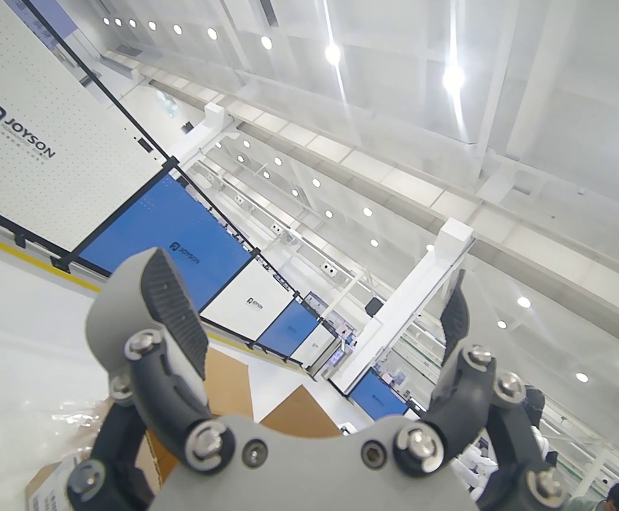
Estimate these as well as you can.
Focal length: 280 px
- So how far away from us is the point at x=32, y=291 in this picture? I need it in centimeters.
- 161.2 centimeters
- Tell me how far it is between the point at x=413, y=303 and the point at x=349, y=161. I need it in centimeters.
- 543.5 centimeters
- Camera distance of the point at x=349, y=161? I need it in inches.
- 399.8 inches
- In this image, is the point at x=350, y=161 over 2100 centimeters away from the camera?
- no
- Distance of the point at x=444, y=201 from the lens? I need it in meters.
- 8.523 meters
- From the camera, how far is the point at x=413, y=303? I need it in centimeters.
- 809.4 centimeters
